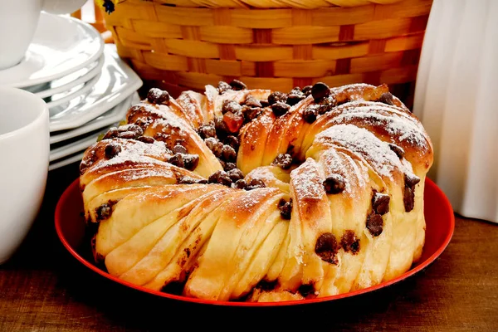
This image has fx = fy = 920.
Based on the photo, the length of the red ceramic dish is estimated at 11 in.
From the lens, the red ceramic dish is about 24 in away.
